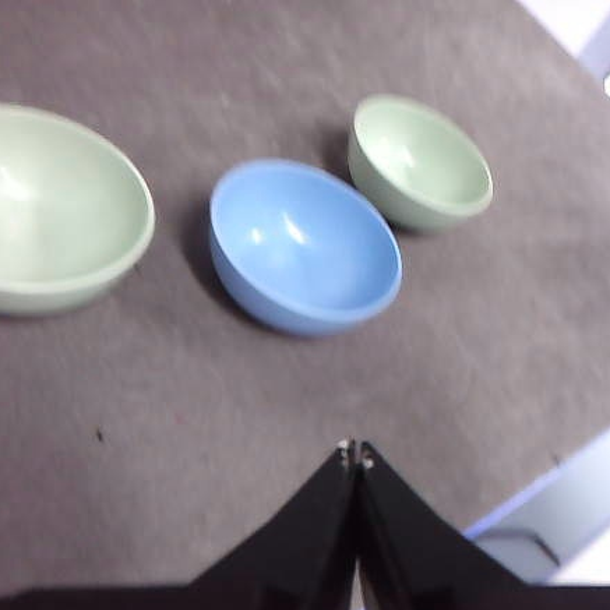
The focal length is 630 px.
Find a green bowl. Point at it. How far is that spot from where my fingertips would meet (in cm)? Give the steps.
Where the fingertips would meet: at (354, 463), depth ≈ 13.3 cm
Green bowl: at (415, 164), depth ≈ 61.7 cm
Forward = object depth − fingertip depth = 61.7 − 13.3 = 48.4 cm
Right of the fingertips ≈ 5.9 cm
Down from the fingertips ≈ -19.4 cm
Total distance = √(forward² + right² + down²) = √(48.4² + 5.9² + (-19.4)²) = 52.5 cm
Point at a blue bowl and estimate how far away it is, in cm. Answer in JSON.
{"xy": [306, 254], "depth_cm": 48.0}
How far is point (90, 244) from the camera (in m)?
0.392
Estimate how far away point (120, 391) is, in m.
0.364
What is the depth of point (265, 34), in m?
0.659
